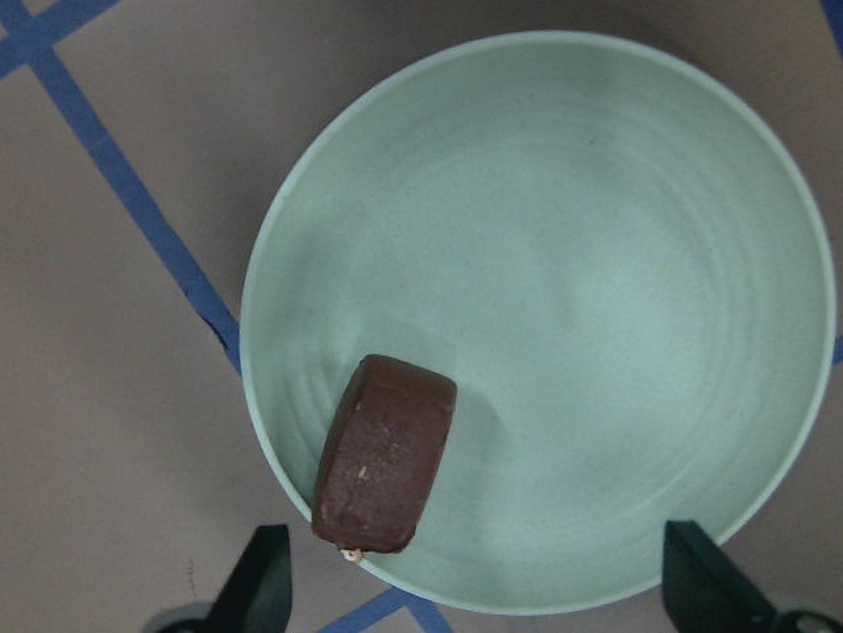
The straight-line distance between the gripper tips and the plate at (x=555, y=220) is 11.1 centimetres.
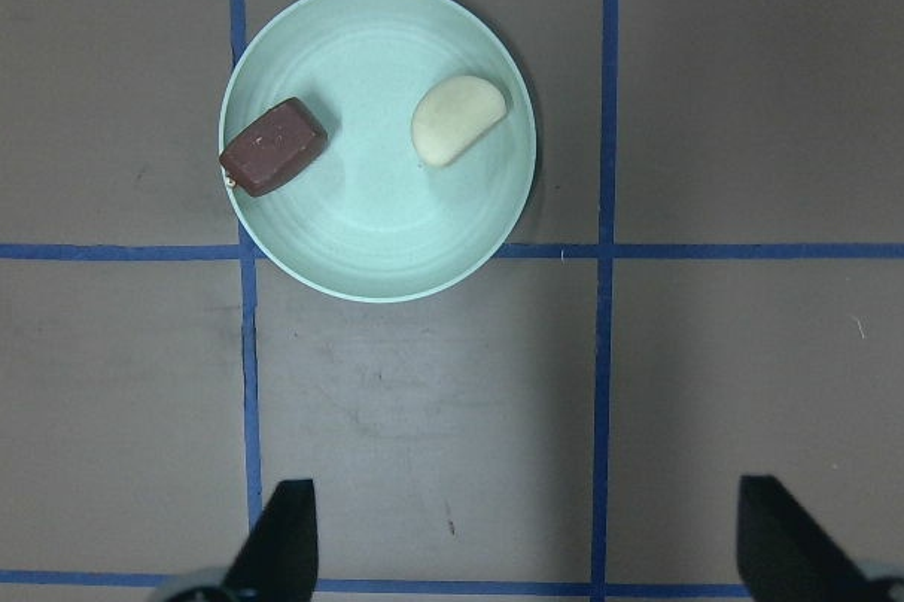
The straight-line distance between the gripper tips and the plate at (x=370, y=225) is 31.5 centimetres.
